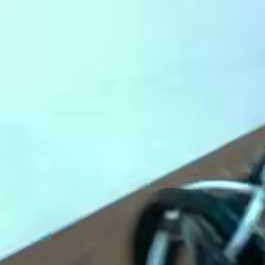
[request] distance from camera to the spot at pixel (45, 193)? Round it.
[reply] The estimated depth of the spot at pixel (45, 193) from the camera is 60 cm.
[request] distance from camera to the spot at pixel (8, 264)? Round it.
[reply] The estimated depth of the spot at pixel (8, 264) from the camera is 57 cm.
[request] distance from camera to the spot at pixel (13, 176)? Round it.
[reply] The estimated depth of the spot at pixel (13, 176) from the camera is 57 cm.
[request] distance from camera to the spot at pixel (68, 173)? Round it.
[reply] The estimated depth of the spot at pixel (68, 173) from the camera is 62 cm.
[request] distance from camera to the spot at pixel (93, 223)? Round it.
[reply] The estimated depth of the spot at pixel (93, 223) from the camera is 63 cm.
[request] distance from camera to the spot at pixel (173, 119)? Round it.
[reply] The estimated depth of the spot at pixel (173, 119) from the camera is 72 cm.
